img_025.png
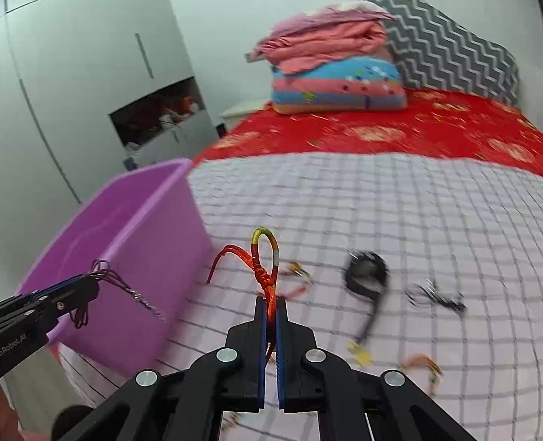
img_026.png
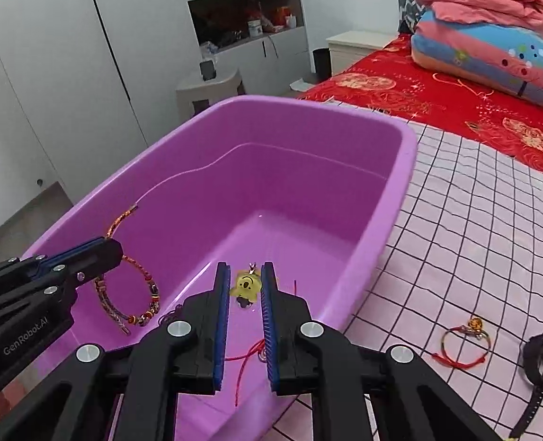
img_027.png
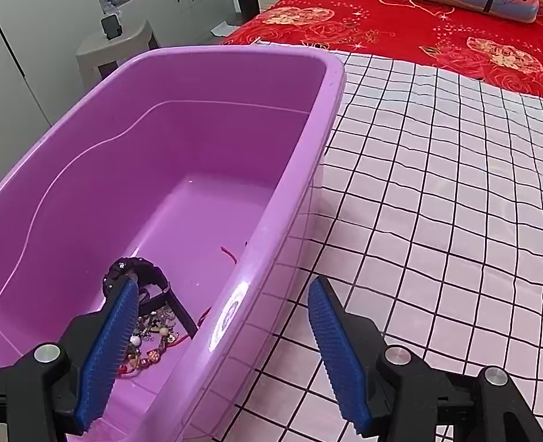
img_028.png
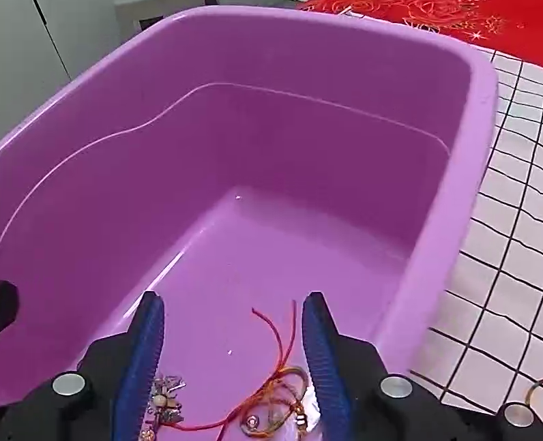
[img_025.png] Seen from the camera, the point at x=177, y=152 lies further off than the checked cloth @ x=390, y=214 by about 5.2 feet.
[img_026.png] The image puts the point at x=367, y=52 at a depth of 4.7 feet.
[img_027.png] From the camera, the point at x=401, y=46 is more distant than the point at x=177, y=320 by 1.1 feet.
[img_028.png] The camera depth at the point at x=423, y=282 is 0.4 feet.
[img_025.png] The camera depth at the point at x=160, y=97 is 6.9 feet.
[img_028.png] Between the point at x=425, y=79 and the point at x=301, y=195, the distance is 0.6 feet.
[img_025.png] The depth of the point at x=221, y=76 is 6.7 feet.
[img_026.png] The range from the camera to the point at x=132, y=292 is 1.0 feet.
